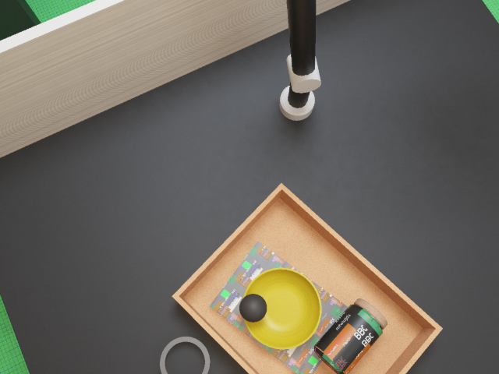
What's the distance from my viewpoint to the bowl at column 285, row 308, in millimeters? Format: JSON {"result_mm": 988}
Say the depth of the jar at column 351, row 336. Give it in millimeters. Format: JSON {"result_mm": 915}
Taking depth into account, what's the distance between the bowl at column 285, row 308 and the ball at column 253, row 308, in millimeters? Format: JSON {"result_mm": 90}
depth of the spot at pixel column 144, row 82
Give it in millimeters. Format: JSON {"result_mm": 1089}
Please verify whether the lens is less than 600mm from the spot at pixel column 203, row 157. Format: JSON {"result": false}
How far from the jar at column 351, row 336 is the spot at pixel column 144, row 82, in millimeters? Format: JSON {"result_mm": 662}
